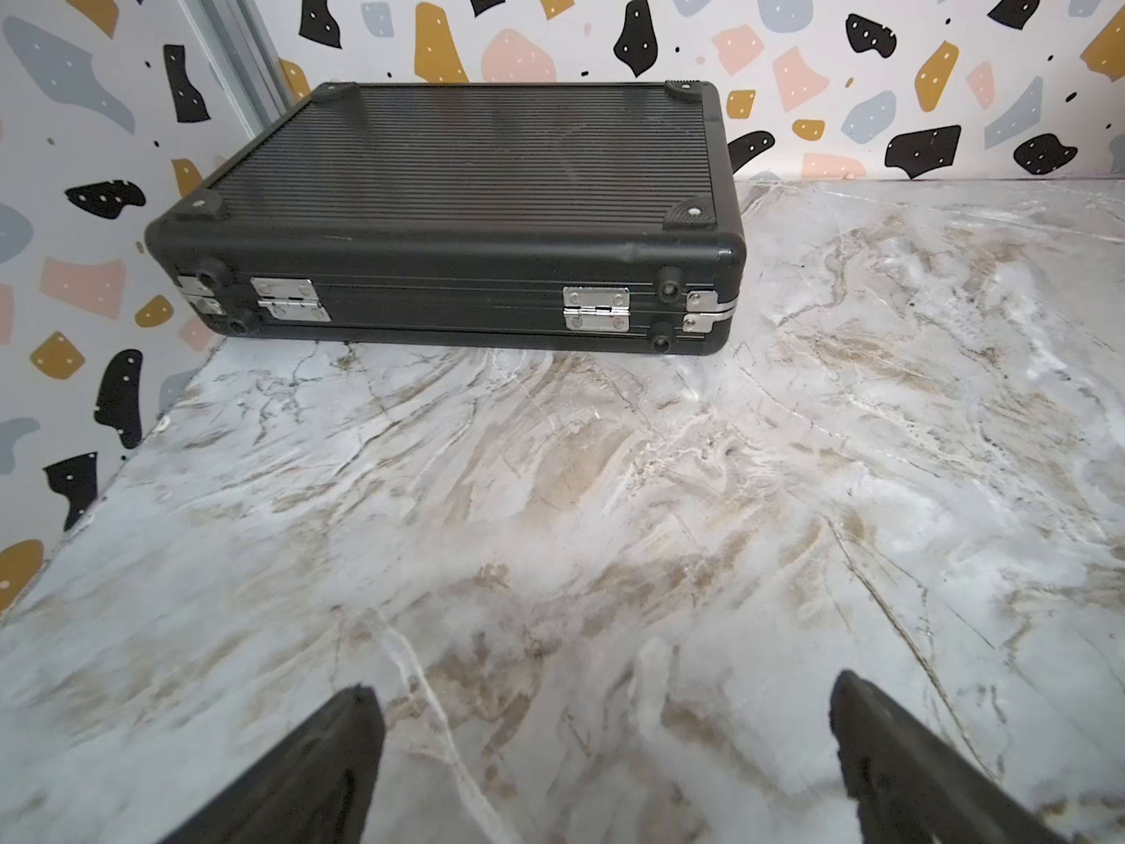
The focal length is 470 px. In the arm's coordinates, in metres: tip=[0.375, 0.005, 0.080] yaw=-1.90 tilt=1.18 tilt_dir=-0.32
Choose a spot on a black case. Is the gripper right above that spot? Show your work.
Black case: at (453, 215)
Where the gripper would land: (611, 768)
Error right in the image: about -0.075 m
Error up in the image: about 0.204 m
Image right, in the arm's axes = (cos(yaw), sin(yaw)) = (cos(-1.90), sin(-1.90)) = (-0.323, -0.946)
Image up, in the arm's axes = (-sin(yaw), cos(yaw)) = (0.946, -0.323)
Move = error right * image right + error up * image up = -0.075 * (-0.323, -0.946) + 0.204 * (0.946, -0.323) = (0.217, 0.005) m
Goal = tip + move = (0.375, 0.005) + (0.217, 0.005) = (0.592, 0.010) m
Distance to move = sqrt(0.217^2 + 0.005^2) = 0.217 m
Lined up (within 0.02 m)? 0.217 >= 0.02, so no
